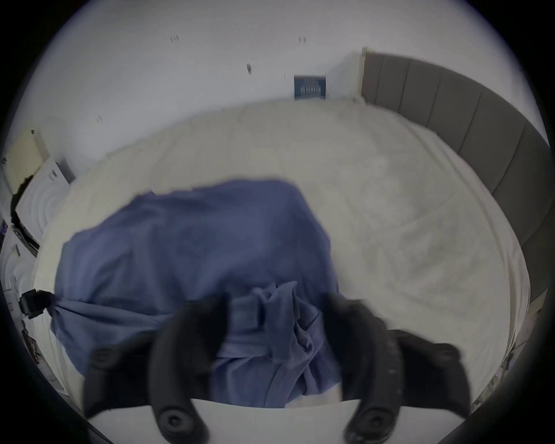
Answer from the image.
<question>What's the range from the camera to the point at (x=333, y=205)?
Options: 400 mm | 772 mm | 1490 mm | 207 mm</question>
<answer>207 mm</answer>
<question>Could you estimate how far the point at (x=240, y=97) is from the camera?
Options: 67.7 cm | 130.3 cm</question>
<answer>67.7 cm</answer>
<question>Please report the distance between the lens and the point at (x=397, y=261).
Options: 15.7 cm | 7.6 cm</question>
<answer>15.7 cm</answer>
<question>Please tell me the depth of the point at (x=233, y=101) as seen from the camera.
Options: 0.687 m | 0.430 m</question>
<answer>0.687 m</answer>
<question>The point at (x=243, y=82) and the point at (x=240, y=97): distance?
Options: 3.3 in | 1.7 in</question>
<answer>3.3 in</answer>
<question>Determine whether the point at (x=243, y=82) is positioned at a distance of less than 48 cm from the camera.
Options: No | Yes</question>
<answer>No</answer>
